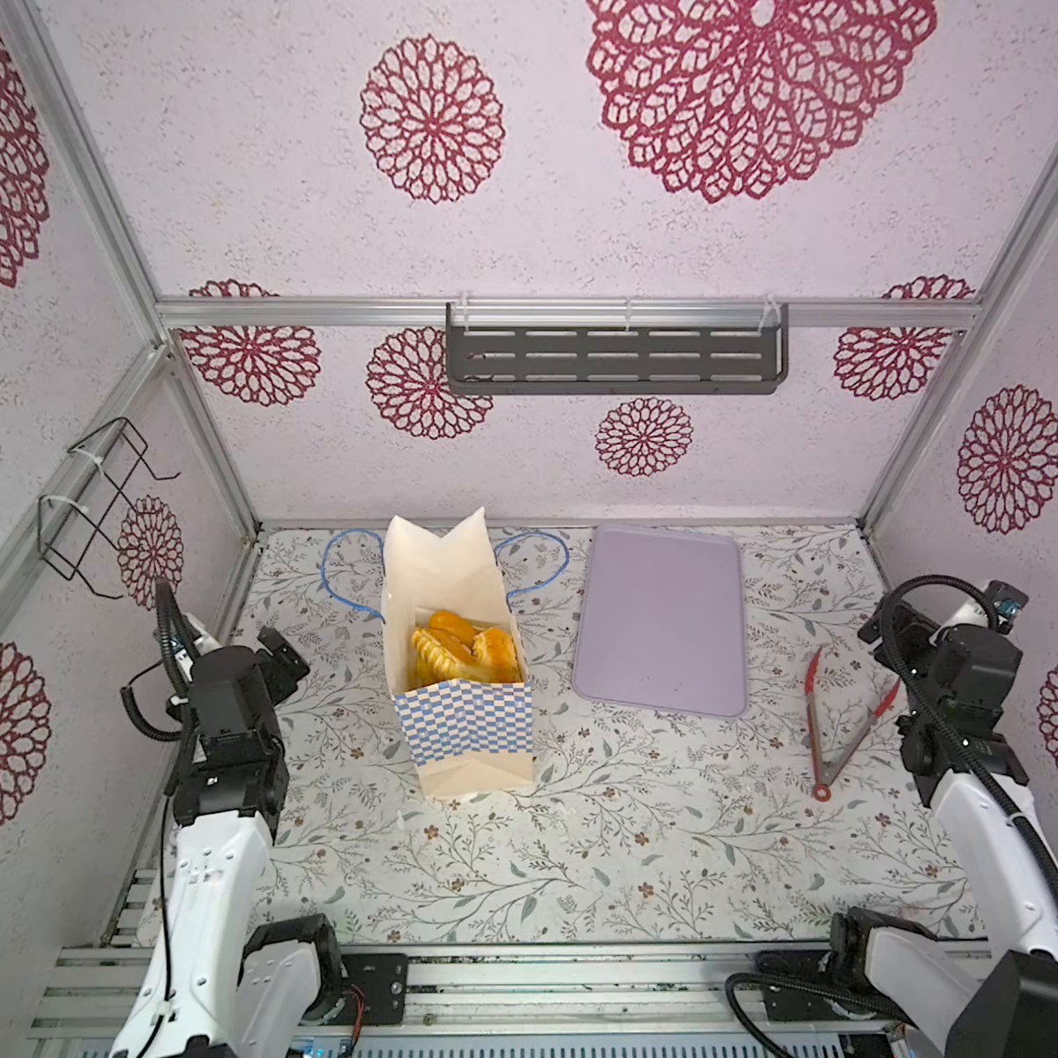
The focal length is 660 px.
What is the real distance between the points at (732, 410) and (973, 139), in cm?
44.6
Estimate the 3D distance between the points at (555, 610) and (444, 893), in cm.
47.4
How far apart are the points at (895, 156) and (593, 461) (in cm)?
59.2
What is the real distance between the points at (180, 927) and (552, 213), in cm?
87.4
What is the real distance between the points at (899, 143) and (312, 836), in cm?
115.2
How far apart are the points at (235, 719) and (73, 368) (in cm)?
53.5
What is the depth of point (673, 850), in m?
0.862
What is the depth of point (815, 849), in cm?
85.8
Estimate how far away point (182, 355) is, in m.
0.993
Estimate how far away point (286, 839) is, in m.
0.870
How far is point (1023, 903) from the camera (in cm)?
45.6
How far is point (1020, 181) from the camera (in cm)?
83.6
